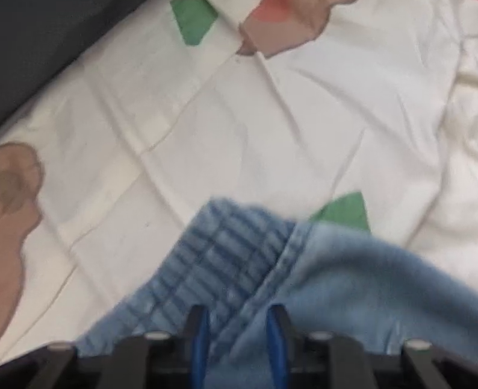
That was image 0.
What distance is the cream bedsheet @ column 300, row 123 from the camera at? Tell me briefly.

Looks like 25.4 cm.

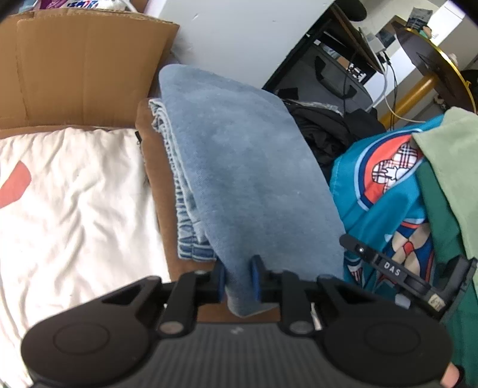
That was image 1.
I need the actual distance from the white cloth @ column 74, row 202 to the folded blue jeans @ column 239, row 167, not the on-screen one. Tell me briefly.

Close to 22.6 cm.

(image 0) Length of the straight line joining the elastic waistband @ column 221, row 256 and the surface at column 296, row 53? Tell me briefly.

About 15.7 cm.

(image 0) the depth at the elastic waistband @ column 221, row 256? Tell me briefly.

About 16.1 cm.

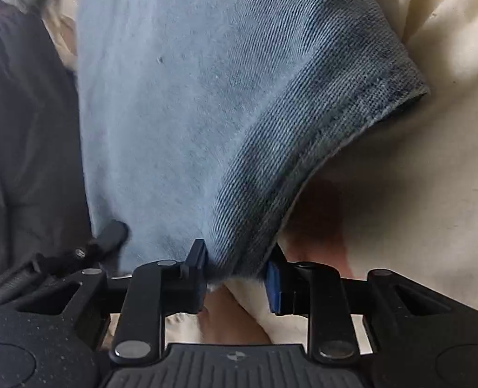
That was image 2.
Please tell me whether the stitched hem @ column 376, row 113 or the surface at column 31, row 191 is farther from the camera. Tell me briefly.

Looks like the surface at column 31, row 191.

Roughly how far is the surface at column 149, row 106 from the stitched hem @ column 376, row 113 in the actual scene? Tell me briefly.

Roughly 13.8 cm in a straight line.

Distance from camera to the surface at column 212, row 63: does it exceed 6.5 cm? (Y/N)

Y

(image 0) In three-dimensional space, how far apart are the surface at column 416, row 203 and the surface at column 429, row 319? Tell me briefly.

They're about 8.4 cm apart.

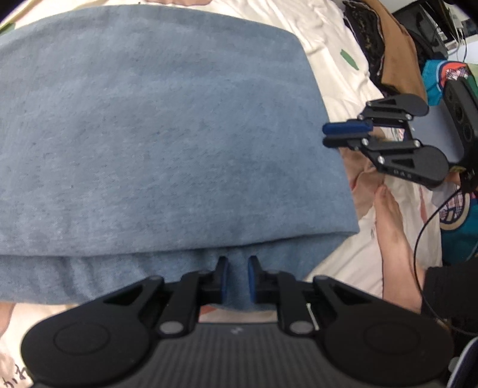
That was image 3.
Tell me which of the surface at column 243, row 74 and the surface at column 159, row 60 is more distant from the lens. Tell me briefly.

I'd go with the surface at column 243, row 74.

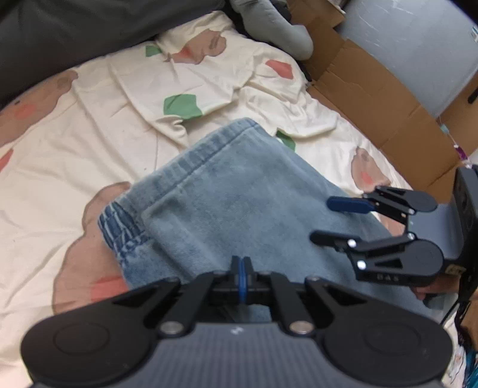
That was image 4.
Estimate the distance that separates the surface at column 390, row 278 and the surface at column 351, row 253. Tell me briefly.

Best guess: 4.3 cm.

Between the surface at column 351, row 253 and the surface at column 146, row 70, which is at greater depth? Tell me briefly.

The surface at column 146, row 70.

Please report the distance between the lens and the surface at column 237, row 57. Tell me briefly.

The surface at column 237, row 57 sits about 35.8 cm away.

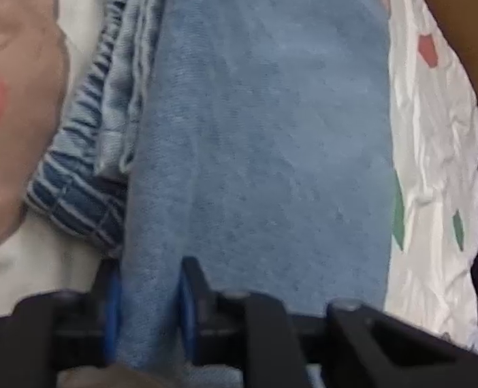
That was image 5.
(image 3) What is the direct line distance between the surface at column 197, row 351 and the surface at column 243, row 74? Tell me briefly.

21.8 cm or so.

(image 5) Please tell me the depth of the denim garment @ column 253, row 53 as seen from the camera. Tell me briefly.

Roughly 21.1 cm.

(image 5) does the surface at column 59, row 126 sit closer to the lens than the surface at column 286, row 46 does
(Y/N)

Y

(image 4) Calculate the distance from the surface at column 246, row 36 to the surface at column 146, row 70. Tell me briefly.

It's about 29.9 cm.

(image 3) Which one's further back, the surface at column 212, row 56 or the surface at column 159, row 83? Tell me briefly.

I'd go with the surface at column 212, row 56.

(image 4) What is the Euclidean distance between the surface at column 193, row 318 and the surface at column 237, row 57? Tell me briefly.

It's about 44.5 cm.

